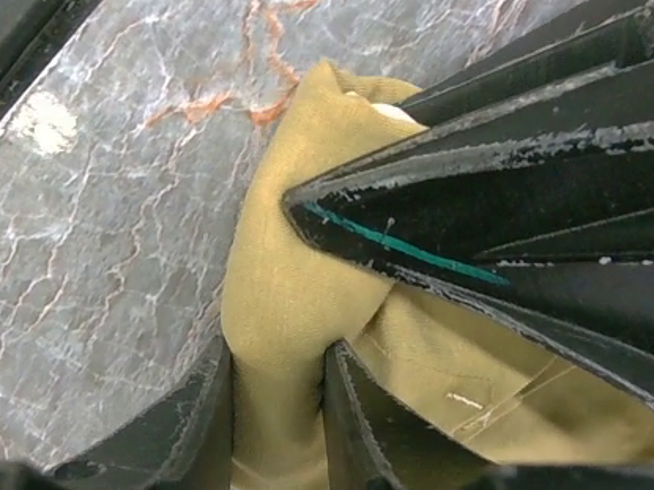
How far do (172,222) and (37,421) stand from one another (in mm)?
60

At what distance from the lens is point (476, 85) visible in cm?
14.0

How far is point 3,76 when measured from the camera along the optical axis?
0.396 ft

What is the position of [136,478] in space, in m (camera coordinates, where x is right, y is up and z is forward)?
(-0.022, -0.027, 0.068)

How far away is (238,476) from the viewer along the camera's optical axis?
13.9cm

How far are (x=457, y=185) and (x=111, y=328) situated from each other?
0.085 metres

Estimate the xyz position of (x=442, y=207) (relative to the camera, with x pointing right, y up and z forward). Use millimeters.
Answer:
(21, 7, 117)

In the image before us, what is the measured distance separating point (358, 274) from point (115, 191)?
0.184 feet

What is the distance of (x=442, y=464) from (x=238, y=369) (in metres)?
0.067

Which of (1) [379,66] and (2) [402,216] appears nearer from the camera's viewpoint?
(2) [402,216]

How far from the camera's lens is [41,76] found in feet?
0.402

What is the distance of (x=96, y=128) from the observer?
12.8 cm

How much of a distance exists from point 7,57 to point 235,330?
0.236 ft

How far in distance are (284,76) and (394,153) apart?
0.034 meters

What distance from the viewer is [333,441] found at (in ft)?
0.357

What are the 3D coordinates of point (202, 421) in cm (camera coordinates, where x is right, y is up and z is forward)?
(-1.9, -2.7, 9.2)

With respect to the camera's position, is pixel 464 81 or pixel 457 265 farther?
pixel 464 81

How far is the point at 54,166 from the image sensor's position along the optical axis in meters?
0.128

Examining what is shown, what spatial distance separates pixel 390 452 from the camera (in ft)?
0.262

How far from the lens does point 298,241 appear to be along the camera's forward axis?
12.7cm

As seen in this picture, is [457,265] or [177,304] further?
[177,304]
